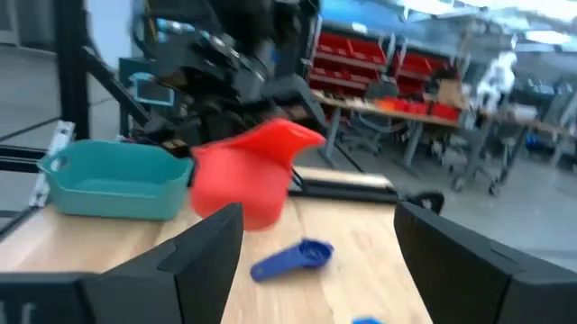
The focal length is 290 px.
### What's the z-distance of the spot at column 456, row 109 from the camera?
Roughly 3201 mm.

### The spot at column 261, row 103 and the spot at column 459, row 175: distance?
4006 mm or so.

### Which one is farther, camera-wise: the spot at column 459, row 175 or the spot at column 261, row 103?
The spot at column 459, row 175, I'd say.

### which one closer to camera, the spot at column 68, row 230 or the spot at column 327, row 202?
The spot at column 68, row 230 is closer to the camera.

